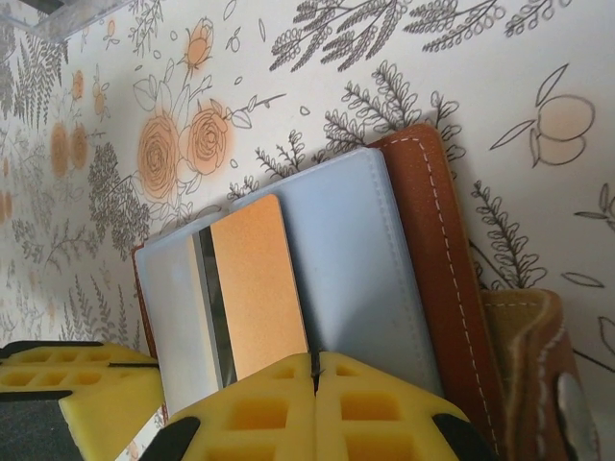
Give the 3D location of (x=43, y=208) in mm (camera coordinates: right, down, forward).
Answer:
(-218, -17, 304)

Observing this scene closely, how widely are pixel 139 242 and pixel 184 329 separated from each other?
71 mm

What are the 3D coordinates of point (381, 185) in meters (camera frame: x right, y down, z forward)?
(0.017, -0.011, 0.090)

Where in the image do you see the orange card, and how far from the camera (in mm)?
[252,289], 113 mm

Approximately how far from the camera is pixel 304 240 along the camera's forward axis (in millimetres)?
102

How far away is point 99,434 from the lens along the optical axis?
0.458ft

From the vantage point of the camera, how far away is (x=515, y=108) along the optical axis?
0.078 metres

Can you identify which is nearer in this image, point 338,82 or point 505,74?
point 505,74

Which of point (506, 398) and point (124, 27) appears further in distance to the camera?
point (124, 27)

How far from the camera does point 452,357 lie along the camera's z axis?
3.31 inches

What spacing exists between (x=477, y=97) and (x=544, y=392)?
0.063 m

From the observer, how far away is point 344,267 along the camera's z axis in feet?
0.313

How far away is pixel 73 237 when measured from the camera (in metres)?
0.260

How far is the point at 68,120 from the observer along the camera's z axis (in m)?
0.256

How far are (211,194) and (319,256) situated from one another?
0.225 ft

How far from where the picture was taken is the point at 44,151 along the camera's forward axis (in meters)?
0.294

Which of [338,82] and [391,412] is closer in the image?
[391,412]

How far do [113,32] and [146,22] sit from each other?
3.9cm
